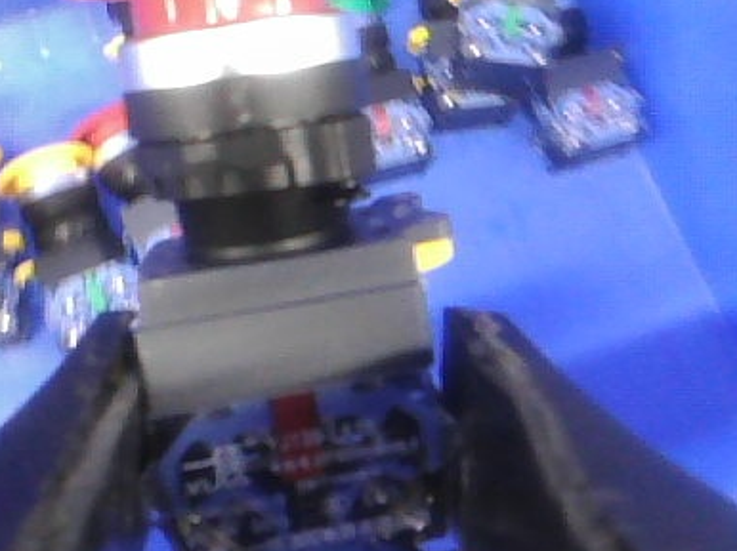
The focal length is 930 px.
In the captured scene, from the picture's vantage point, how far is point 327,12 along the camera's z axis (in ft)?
0.346

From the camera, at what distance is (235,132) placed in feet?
0.330

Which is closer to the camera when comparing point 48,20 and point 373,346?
point 373,346

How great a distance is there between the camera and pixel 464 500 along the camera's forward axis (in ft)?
0.371

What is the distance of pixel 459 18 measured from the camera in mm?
350

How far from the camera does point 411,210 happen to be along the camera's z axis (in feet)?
0.389

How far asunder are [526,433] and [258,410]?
0.104 feet

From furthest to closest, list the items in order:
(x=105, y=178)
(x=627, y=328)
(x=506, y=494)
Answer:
(x=627, y=328), (x=105, y=178), (x=506, y=494)

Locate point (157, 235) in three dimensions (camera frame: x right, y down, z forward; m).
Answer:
(-0.076, -0.014, 0.336)

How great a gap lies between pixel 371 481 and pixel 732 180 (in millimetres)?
271

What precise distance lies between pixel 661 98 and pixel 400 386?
28.8cm

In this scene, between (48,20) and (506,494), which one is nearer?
(506,494)

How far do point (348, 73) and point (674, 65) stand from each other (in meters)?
0.274

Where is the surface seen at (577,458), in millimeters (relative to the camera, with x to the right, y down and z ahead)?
(18, 15, 84)

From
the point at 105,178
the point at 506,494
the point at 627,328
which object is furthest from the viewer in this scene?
the point at 627,328

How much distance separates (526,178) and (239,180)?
0.977 ft

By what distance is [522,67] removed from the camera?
0.341 m

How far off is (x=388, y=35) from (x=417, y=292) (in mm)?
282

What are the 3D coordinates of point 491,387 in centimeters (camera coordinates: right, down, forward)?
(1.3, 1.2, 10.2)

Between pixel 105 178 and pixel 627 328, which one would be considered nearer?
pixel 105 178

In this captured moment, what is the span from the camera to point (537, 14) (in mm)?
342

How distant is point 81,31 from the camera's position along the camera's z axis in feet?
1.248

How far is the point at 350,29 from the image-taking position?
10.7 cm
